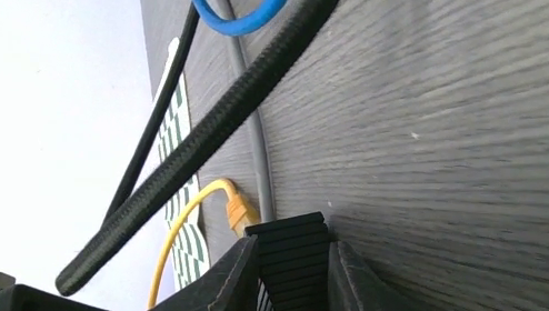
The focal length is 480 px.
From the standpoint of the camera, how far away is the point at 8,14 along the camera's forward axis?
757 millimetres

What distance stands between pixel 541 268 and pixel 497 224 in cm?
1.2

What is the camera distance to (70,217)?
0.760 metres

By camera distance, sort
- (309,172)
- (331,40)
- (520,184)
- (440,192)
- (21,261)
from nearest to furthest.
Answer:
(520,184) < (440,192) < (331,40) < (309,172) < (21,261)

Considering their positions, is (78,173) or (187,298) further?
(78,173)

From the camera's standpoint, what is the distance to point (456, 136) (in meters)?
0.102

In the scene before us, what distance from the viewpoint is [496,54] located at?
90mm

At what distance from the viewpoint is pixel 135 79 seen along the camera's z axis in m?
0.806

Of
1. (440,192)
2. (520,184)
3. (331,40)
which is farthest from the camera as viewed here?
(331,40)

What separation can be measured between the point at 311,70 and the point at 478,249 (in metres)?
0.095

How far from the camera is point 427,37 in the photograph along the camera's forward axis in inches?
4.28

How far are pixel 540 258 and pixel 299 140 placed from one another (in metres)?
0.118

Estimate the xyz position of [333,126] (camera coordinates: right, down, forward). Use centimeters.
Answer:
(2.0, -1.0, 15.9)

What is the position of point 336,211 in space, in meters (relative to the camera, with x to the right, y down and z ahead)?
(0.021, 0.019, 0.164)

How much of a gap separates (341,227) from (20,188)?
2.328 ft

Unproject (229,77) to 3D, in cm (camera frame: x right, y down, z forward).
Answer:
(-2.6, -4.6, 29.2)

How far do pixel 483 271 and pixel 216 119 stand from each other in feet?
0.210

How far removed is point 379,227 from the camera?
13.7cm

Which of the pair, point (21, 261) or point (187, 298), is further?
point (21, 261)

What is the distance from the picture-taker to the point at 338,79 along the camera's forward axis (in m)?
0.154

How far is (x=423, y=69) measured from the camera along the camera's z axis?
0.111m

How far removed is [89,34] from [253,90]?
0.769m

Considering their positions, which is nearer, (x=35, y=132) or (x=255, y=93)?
(x=255, y=93)
